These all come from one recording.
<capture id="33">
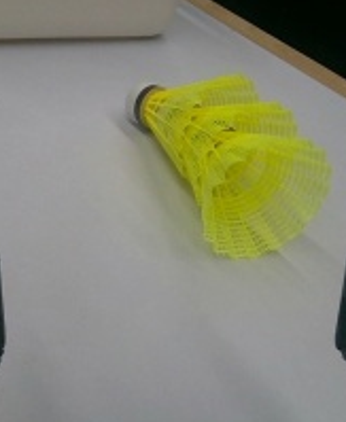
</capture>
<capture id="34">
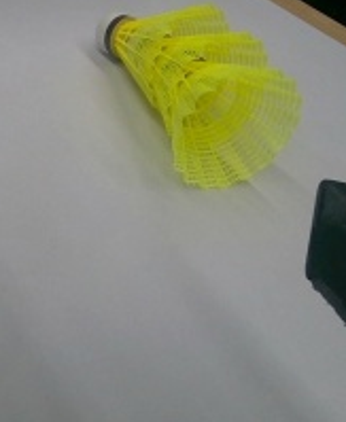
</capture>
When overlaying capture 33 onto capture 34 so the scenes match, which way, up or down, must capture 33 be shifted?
Up.
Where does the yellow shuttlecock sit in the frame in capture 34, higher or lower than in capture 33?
Higher.
